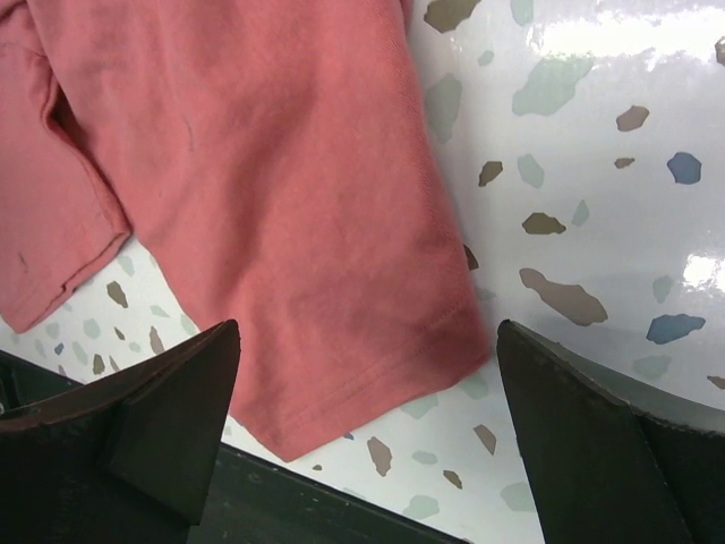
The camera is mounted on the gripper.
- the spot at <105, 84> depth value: 19.8 centimetres.
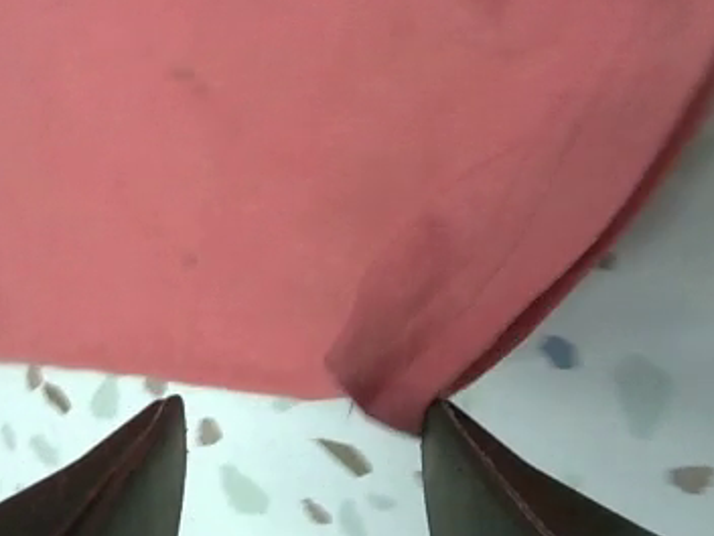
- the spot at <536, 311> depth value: 19.3 centimetres.
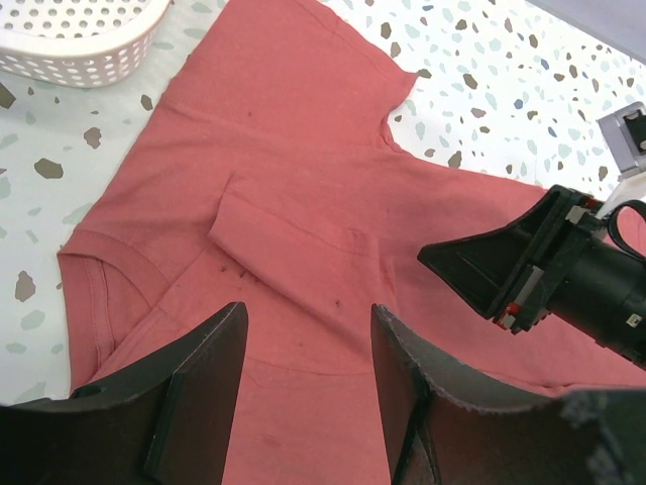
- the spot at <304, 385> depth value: 32.5 centimetres.
